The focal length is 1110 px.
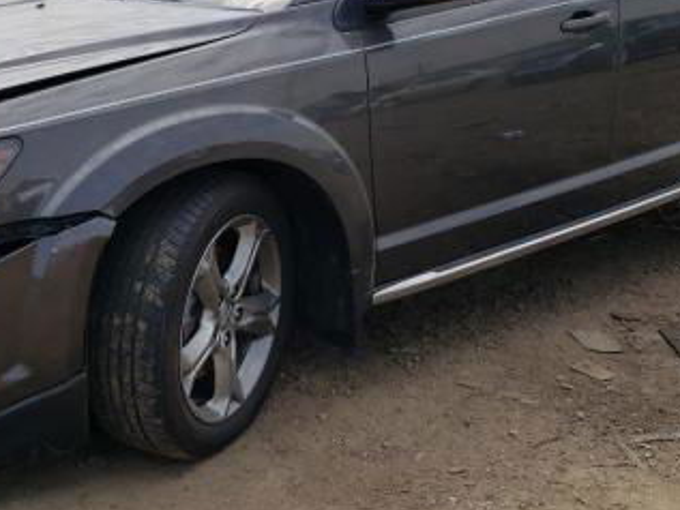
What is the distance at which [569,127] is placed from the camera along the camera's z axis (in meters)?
3.83

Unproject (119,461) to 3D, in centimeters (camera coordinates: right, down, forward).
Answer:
(-60, 56, 305)

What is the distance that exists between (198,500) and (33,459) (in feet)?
1.61

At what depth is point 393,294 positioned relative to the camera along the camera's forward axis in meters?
3.40

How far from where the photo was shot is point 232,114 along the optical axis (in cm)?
287

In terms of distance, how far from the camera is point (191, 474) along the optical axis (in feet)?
9.84

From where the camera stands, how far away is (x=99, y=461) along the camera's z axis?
3.05 metres

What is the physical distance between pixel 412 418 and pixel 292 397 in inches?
14.7

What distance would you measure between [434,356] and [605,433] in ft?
2.19

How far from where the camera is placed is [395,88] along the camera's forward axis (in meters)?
3.25

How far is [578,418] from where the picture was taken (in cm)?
345

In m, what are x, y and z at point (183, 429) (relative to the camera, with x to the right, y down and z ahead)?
(-0.41, 0.45, 2.90)

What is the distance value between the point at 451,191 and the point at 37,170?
1.42 meters

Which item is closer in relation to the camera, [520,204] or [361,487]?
[361,487]

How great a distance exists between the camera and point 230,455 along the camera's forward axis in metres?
3.11

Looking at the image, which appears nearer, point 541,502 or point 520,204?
point 541,502

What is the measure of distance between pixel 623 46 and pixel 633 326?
1.02 m

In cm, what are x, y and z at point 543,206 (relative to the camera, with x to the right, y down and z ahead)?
(69, -17, 382)

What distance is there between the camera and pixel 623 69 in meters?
3.98

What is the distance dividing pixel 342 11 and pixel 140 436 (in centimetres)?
130

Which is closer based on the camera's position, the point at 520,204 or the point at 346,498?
the point at 346,498
